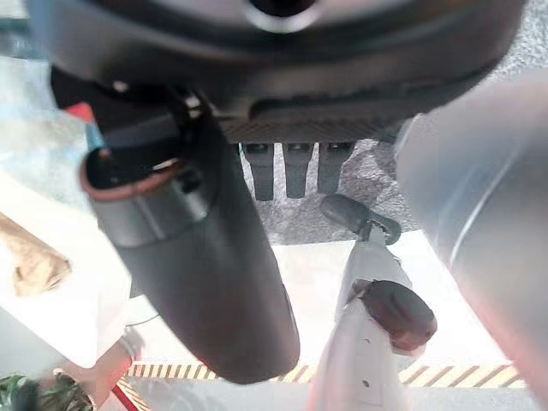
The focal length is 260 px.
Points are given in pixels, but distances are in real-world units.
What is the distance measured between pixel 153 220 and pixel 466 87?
0.256ft

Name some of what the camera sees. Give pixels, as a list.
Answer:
- cloth (30, 257)

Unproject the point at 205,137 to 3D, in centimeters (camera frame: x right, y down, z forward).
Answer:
(-1.7, -2.0, 6.6)

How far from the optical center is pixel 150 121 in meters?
0.060

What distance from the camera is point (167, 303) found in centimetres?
7.7

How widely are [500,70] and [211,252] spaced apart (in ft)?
2.091

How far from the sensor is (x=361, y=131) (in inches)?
2.86

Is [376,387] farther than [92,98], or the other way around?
[376,387]

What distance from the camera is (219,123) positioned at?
0.234ft

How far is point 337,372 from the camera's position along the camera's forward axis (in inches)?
9.22

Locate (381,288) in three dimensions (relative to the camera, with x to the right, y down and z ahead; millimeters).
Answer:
(137, 93, 325)

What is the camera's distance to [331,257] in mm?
714

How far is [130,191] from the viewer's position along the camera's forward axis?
59 mm

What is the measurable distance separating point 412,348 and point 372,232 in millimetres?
325

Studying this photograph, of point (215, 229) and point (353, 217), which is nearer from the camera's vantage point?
point (215, 229)

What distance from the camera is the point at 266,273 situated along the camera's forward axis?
0.089 m

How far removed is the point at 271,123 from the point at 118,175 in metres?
0.041

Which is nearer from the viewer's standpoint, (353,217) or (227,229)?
(227,229)
